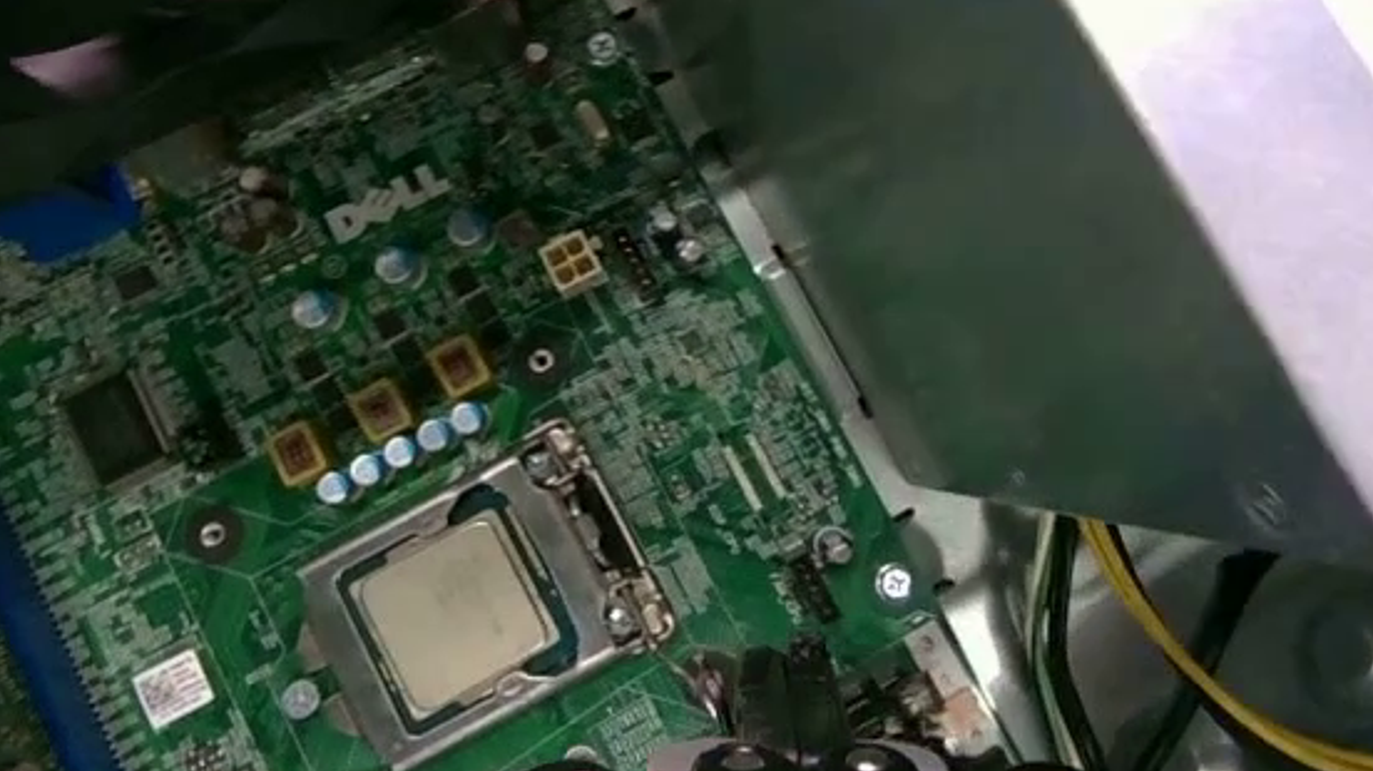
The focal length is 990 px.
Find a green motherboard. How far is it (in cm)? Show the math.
Position in the image: (453, 287)
Opposite edges: (49, 610), (770, 297)
Size in pixels = √((770 - 49)² + (610 - 297)²) = 786 px
Physical size ≈ 16.0 cm
Distance from the camera = focal length · physical size / size in pixels = 990 · 16.0 / 786 = 20.2 cm
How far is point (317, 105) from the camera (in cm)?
21.4
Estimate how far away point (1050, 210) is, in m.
0.096
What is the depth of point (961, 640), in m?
0.215
